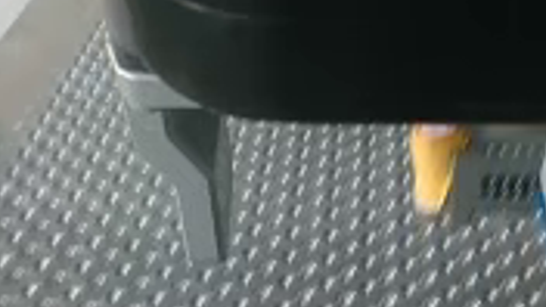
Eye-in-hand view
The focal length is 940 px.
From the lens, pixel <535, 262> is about 18.7in away.
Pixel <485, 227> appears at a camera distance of 19.6in.
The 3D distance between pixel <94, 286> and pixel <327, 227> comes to 4.9in.
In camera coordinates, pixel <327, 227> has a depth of 19.5in.
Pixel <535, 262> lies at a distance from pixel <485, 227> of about 1.4in.
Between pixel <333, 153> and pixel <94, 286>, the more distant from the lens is pixel <333, 153>.
